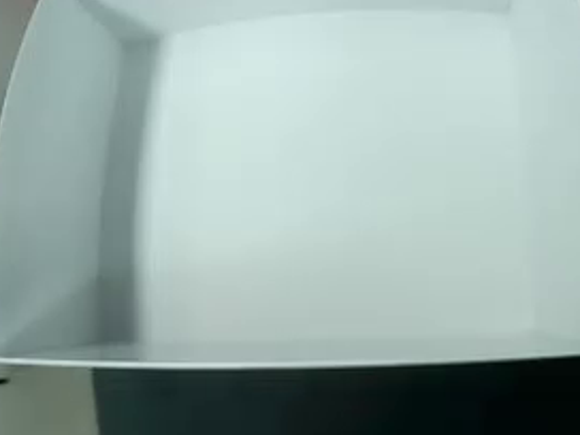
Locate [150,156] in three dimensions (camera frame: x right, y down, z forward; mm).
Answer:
(-127, -58, 393)

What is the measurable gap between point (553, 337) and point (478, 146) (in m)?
0.163

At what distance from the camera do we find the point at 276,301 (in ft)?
1.131

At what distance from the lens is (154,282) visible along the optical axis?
0.371m

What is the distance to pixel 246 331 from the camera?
13.60 inches

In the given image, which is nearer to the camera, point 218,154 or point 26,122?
point 26,122

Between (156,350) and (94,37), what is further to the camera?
(94,37)

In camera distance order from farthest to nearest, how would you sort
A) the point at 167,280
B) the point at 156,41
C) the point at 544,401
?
the point at 156,41, the point at 167,280, the point at 544,401

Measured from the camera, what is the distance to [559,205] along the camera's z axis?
25.1cm

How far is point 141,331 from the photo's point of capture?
36.6cm

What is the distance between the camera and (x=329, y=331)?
0.332m

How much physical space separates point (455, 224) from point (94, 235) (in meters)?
0.309

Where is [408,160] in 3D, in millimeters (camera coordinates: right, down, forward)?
(90, -46, 344)

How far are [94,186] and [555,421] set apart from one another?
1.455ft

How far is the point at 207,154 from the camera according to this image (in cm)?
38.0

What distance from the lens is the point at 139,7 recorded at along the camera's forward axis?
368mm

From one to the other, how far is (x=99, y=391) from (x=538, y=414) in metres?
0.381

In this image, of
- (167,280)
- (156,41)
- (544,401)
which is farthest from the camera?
(156,41)

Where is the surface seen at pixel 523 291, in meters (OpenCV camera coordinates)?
(0.177, 0.052, 0.307)

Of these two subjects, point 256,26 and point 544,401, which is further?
point 256,26

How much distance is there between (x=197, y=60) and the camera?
402 millimetres

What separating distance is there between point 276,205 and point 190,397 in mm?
171

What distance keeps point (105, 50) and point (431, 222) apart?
34.1 centimetres
